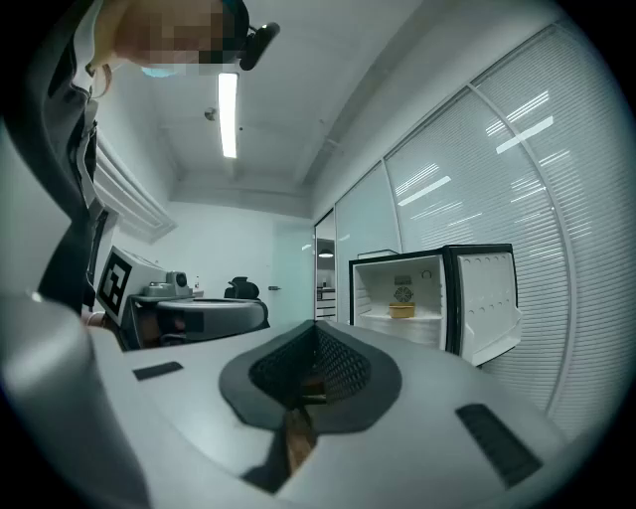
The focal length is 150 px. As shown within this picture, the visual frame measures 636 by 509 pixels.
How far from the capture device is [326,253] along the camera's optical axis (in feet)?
9.35

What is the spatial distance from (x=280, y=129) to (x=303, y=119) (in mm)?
405

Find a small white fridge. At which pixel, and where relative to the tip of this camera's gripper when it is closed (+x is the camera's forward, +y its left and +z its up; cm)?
[429, 293], offset (51.5, -54.8, -15.6)

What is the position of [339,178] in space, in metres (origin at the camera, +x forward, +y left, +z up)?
(2.230, -0.326, 1.146)

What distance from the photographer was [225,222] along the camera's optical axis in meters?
2.48

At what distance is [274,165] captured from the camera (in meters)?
2.75

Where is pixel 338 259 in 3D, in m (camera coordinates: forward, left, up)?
(2.136, -0.282, -0.130)

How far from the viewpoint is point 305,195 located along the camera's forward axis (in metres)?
3.31

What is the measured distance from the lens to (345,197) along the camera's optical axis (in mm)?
2062

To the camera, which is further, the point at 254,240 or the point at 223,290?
the point at 254,240

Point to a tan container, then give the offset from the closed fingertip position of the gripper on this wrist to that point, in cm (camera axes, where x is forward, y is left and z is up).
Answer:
(401, 310), offset (44.3, -35.0, -19.4)

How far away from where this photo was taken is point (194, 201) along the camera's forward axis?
2.30 metres

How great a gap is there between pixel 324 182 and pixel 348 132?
994mm

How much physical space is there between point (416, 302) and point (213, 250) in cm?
285.6

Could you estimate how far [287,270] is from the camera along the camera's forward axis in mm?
2751

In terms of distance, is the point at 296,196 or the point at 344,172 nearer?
the point at 344,172

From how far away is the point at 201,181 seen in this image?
2419 millimetres

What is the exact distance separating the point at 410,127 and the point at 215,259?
3179mm
